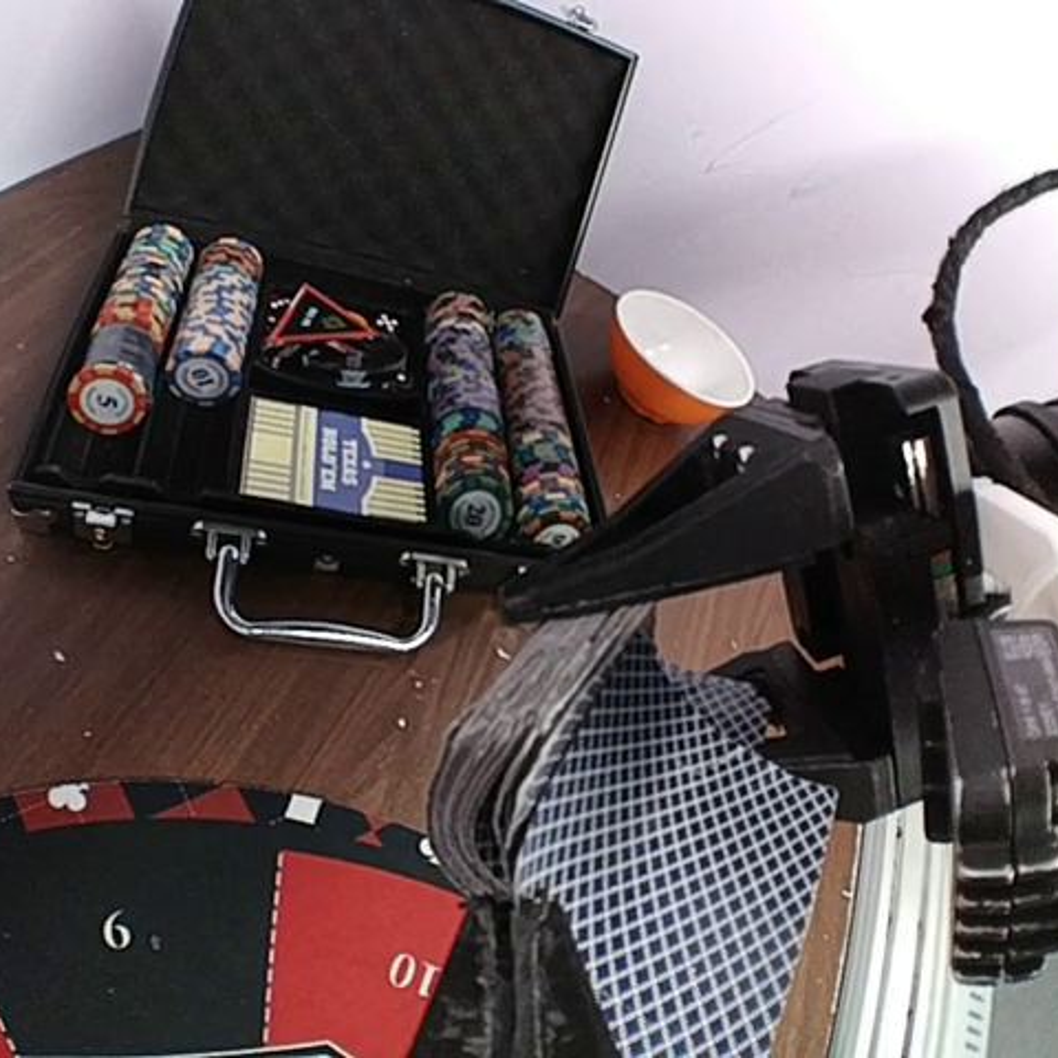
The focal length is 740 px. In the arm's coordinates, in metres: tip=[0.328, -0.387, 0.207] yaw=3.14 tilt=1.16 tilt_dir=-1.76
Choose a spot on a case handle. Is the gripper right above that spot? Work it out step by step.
Case handle: at (230, 545)
Going straight down, the gripper lands at: (310, 999)
Offset right in the image ≈ -0.063 m
Offset up in the image ≈ 0.172 m
Image right, in the arm's axes = (cos(yaw), sin(yaw)) = (cos(3.14), sin(3.14)) = (-1.000, 0.002)
Image up, in the arm's axes = (-sin(yaw), cos(yaw)) = (-0.002, -1.000)
Move = offset right · image right + offset up · image up = -0.063 · (-1.000, 0.002) + 0.172 · (-0.002, -1.000) = (0.063, -0.172) m
Goal = tip + move = (0.328, -0.387) + (0.063, -0.172) = (0.391, -0.559) m
Length of the move = √(0.063² + (-0.172)²) = 0.183 m
Lined up (within 0.02 m)? 0.183 ≥ 0.02, so no
